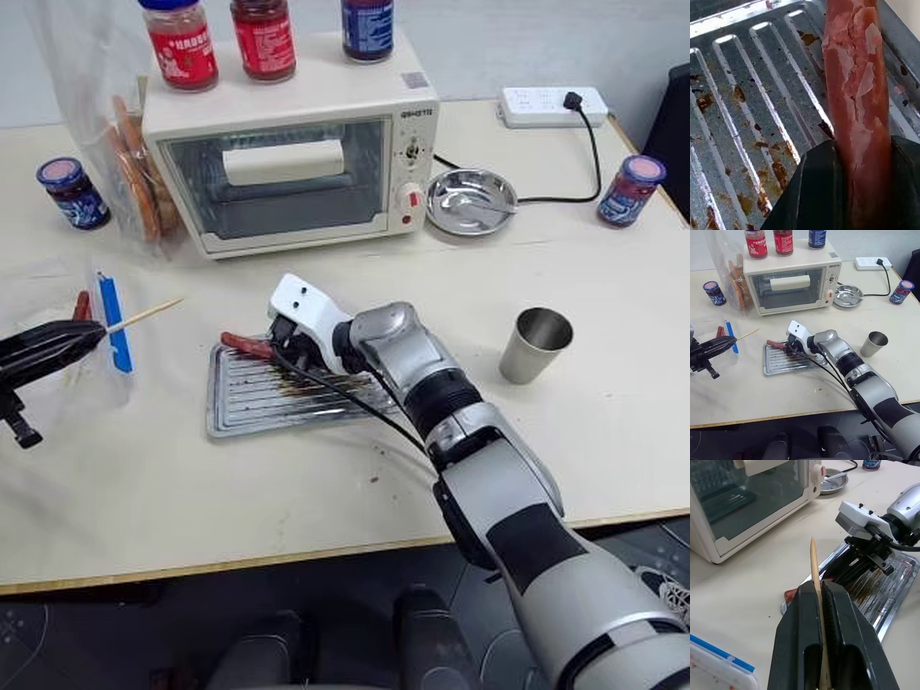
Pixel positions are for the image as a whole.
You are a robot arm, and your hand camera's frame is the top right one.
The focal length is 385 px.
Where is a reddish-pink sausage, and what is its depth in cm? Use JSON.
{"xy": [857, 51], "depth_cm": 9.9}
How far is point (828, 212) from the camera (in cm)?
6.7
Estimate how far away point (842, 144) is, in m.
0.090
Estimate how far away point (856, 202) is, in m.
0.086
